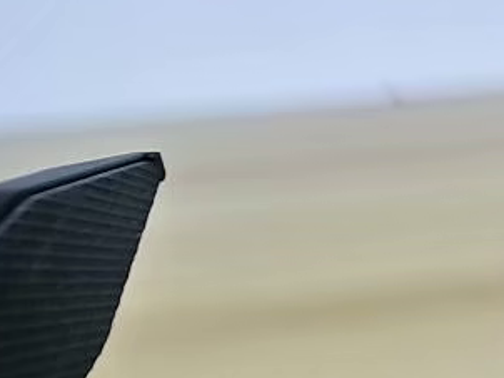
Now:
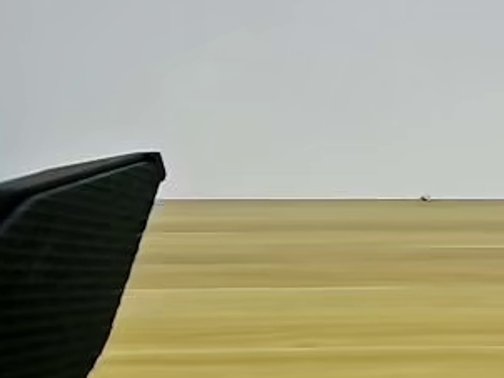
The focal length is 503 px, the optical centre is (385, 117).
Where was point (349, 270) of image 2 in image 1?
[333, 170]
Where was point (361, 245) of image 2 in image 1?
[342, 146]
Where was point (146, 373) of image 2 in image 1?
[126, 289]
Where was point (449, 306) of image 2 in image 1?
[442, 193]
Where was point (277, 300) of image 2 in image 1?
[261, 205]
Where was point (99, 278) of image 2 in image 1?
on the gripper
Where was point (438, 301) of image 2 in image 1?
[429, 190]
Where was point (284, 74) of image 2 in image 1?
out of view
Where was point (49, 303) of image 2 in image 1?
on the gripper
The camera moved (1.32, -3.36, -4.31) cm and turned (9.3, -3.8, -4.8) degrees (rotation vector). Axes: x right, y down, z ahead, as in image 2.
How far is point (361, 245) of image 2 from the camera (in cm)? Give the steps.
Same point in image 1: (342, 146)
Lens distortion: small
Without the rotation = (342, 146) rotated by (-9.3, 3.8, 4.8) degrees = (369, 227)
Parallax in y = 227 - 245 = -18 px
Pixels from centre = 227 - 117 = 110 px
Depth = (focal length × move down - pixels from centre × move ahead) / parallax = (503 × (-3.36) - 110 × (-4.31)) / (-18) = (-1690.08 - (-474.1)) / (-18) = -1215.98 / (-18) = 67.6 cm
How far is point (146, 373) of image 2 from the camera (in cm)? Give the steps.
Same point in image 1: (126, 289)
Lens distortion: small
Without the rotation = (126, 289) rotated by (-9.3, 3.8, 4.8) degrees = (134, 356)
Parallax in y = 356 - 373 = -17 px
Pixels from centre = 356 - 117 = 239 px
Depth = (focal length × move down - pixels from centre × move ahead) / parallax = (503 × (-3.36) - 239 × (-4.31)) / (-17) = (-1690.08 - (-1030.09)) / (-17) = -659.99 / (-17) = 38.8 cm
